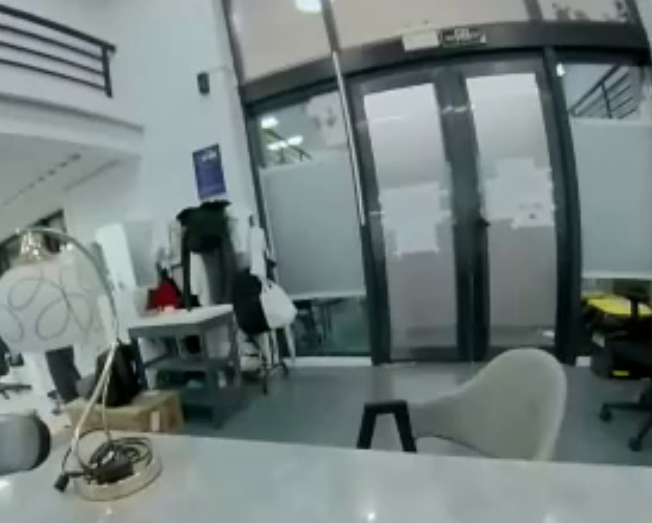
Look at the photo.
### camera to the spot at pixel x=177, y=410 longer than camera to the spot at pixel x=262, y=58?
No

### Compute the depth of the spot at pixel x=260, y=184 in camera coordinates. I need it in meters.
3.33 m

### I'd like the distance from the camera to the spot at pixel x=108, y=460. I need it in meters.
0.40 m

### Which is closer: the spot at pixel x=15, y=210, the spot at pixel x=222, y=55?
The spot at pixel x=222, y=55

### How far from the camera would you say the spot at pixel x=101, y=248 is? I need it in meters.
3.11 m

